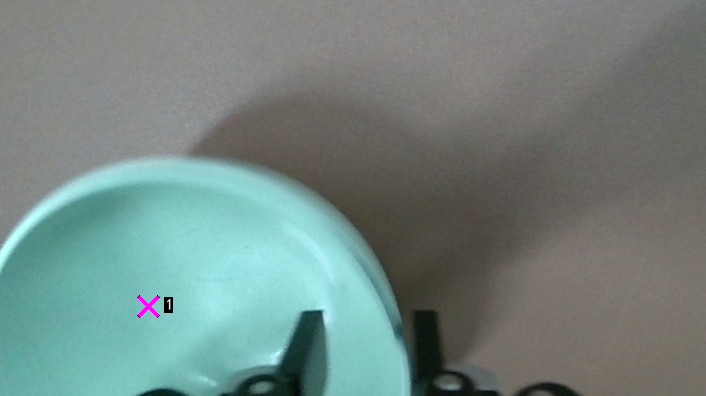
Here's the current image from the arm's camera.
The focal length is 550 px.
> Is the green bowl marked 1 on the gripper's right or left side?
The green bowl marked 1? left.
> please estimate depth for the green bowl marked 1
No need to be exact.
Roughly 19 centimetres from the viewpoint.
